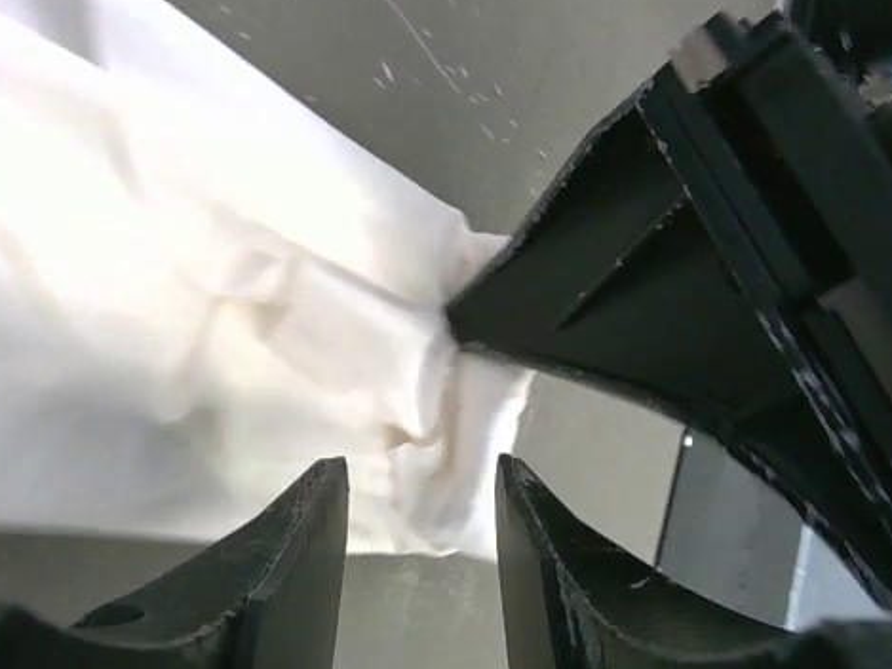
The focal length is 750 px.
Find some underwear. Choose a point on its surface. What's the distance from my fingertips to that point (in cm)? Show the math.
Where the fingertips would meet: pixel (417, 479), depth ≈ 14.9 cm
Underwear: pixel (137, 325), depth ≈ 15.0 cm
Ahead = object depth - fingertip depth = 15.0 - 14.9 = 0.1 cm
Right of the fingertips ≈ -5.6 cm
Down from the fingertips ≈ -3.1 cm
Total distance = sqrt(ahead^2 + right^2 + down^2) = sqrt(0.1^2 + (-5.6)^2 + (-3.1)^2) = 6.4 cm
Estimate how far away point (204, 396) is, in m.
0.160
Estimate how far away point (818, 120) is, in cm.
10.8
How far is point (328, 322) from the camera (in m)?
0.177
